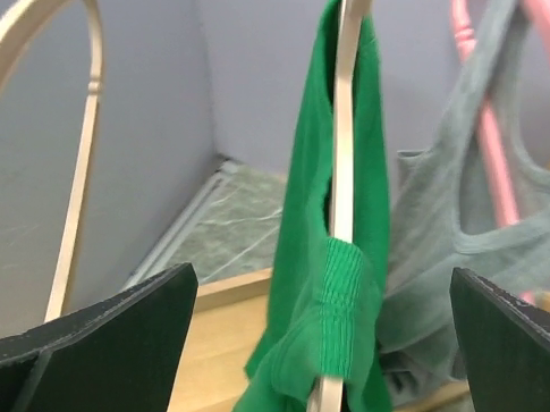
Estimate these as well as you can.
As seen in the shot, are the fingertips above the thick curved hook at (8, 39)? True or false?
false
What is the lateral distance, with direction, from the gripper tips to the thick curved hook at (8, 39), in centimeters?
14.6 centimeters to the left
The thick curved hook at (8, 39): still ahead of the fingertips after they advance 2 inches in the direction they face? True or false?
true
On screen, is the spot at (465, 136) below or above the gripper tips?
above
